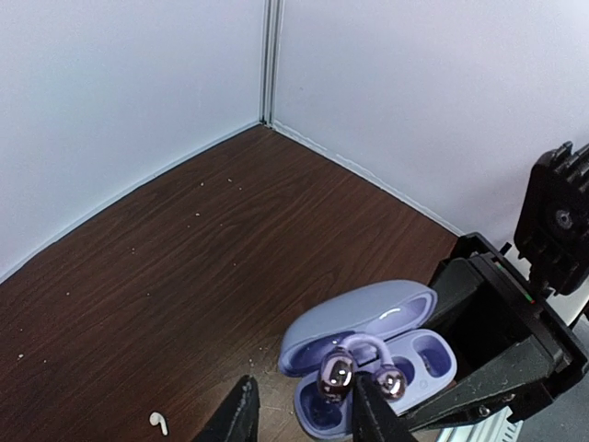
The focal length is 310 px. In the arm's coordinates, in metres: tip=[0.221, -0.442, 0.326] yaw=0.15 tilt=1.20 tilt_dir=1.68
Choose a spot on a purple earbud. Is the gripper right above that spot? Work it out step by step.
Purple earbud: pixel (336, 372)
Where the gripper would land: (303, 395)
Offset right in the picture ≈ 0.009 m
Offset up in the picture ≈ 0.004 m
Picture right, in the arm's axes = (cos(yaw), sin(yaw)) = (cos(0.15), sin(0.15)) = (0.989, 0.149)
Picture up, in the arm's axes = (-sin(yaw), cos(yaw)) = (-0.149, 0.989)
Move = offset right × picture right + offset up × picture up = 0.009 × (0.989, 0.149) + 0.004 × (-0.149, 0.989) = (0.008, 0.005) m
Goal = tip + move = (0.221, -0.442) + (0.008, 0.005) = (0.229, -0.437) m
Distance to move = √(0.008² + 0.005²) = 0.009 m
Lined up (within 0.02 m)? 0.009 < 0.02, so yes
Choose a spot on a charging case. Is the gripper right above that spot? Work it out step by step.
Charging case: pixel (389, 310)
Where the gripper would land: (303, 395)
Offset right in the picture ≈ 0.028 m
Offset up in the picture ≈ 0.025 m
Picture right, in the arm's axes = (cos(yaw), sin(yaw)) = (cos(0.15), sin(0.15)) = (0.989, 0.149)
Picture up, in the arm's axes = (-sin(yaw), cos(yaw)) = (-0.149, 0.989)
Move = offset right × picture right + offset up × picture up = 0.028 × (0.989, 0.149) + 0.025 × (-0.149, 0.989) = (0.024, 0.029) m
Goal = tip + move = (0.221, -0.442) + (0.024, 0.029) = (0.245, -0.413) m
Distance to move = √(0.024² + 0.029²) = 0.038 m
Lined up (within 0.02 m)? 0.038 ≥ 0.02, so no
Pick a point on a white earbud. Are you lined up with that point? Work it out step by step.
White earbud: pixel (156, 419)
Where the gripper would land: (303, 395)
Offset right in the picture ≈ -0.156 m
Offset up in the picture ≈ 0.018 m (measured parallel to the ground, though from here the point appears below the landing spot)
Picture right, in the arm's axes = (cos(yaw), sin(yaw)) = (cos(0.15), sin(0.15)) = (0.989, 0.149)
Picture up, in the arm's axes = (-sin(yaw), cos(yaw)) = (-0.149, 0.989)
Move = offset right × picture right + offset up × picture up = -0.156 × (0.989, 0.149) + 0.018 × (-0.149, 0.989) = (-0.157, -0.005) m
Goal = tip + move = (0.221, -0.442) + (-0.157, -0.005) = (0.064, -0.447) m
Distance to move = √((-0.157)² + (-0.005)²) = 0.157 m
Lined up (within 0.02 m)? 0.157 ≥ 0.02, so no
